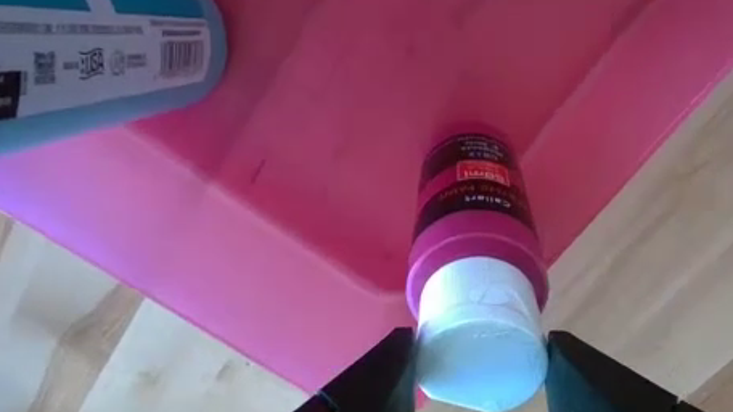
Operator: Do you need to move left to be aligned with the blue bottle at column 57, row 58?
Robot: Yep
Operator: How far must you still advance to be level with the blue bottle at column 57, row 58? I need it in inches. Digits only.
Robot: 0.3
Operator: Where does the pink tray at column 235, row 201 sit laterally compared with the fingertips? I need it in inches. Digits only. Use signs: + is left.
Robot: +3.5
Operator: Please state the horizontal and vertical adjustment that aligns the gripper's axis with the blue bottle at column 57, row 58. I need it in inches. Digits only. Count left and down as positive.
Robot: (+3.2, -2.4)
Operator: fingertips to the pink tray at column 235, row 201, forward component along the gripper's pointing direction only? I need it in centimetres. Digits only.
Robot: 10.4
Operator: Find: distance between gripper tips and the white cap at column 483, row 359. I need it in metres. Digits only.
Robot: 0.009
